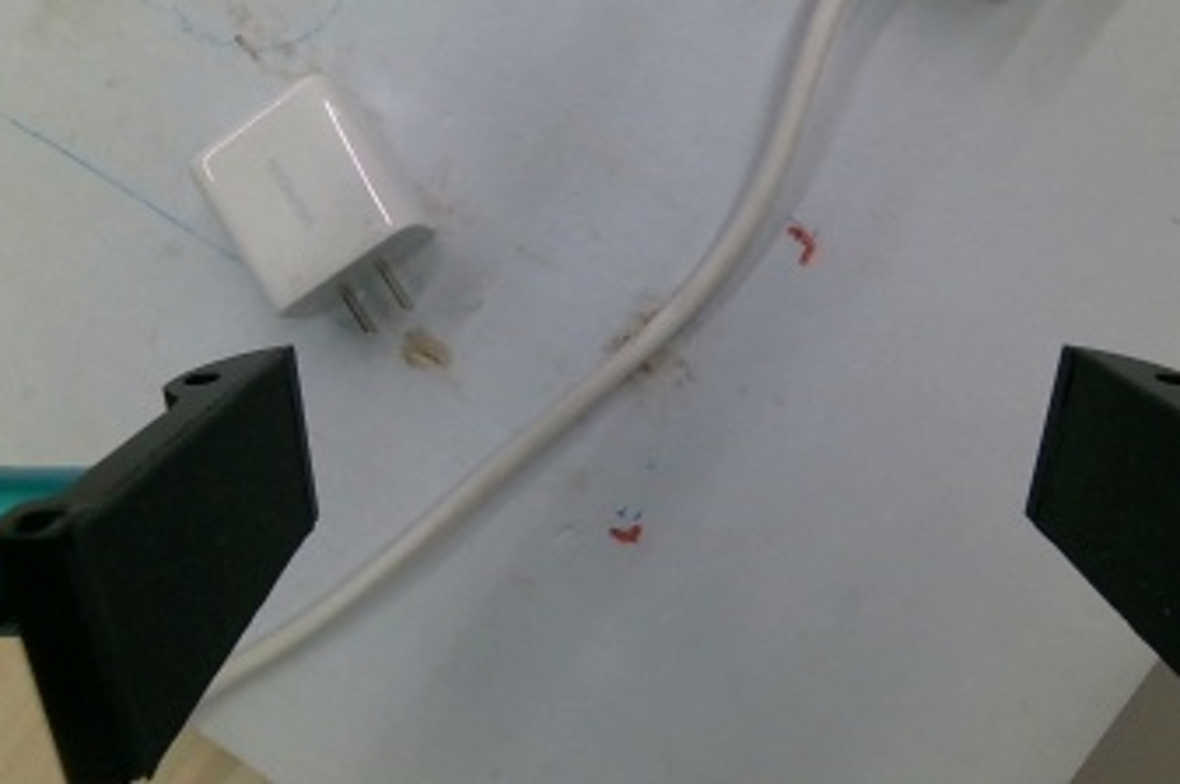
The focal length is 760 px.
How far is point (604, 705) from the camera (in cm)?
22.5
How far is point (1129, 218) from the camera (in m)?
0.206
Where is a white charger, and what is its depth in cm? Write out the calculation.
Pixel: (299, 180)
Edge pixels: (250, 261), (397, 167)
Apparent span = sqrt((397 - 250)^2 + (261 - 167)^2) = 174 px
Actual span ≈ 4.6 cm
Distance from the camera = focal length * actual span / apparent span = 760 * 4.6 / 174 = 20.1 cm
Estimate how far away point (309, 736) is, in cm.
23.4
